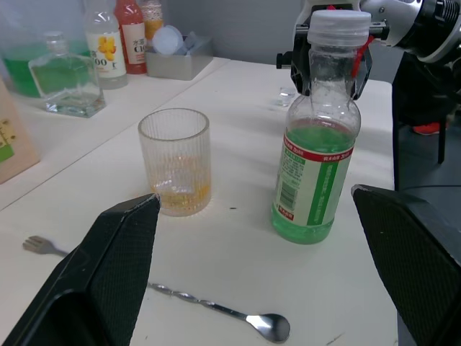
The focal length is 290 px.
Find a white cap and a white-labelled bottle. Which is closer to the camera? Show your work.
White cap: at (338, 28), depth ≈ 18.0 cm
White-labelled bottle: at (101, 23), depth ≈ 51.6 cm
Compare the depths: 18.0 < 51.6
Closer to the camera: white cap
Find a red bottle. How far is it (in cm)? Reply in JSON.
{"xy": [127, 11], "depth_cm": 58.4}
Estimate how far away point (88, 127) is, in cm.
44.9
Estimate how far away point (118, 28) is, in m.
0.542
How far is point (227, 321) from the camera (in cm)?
21.2
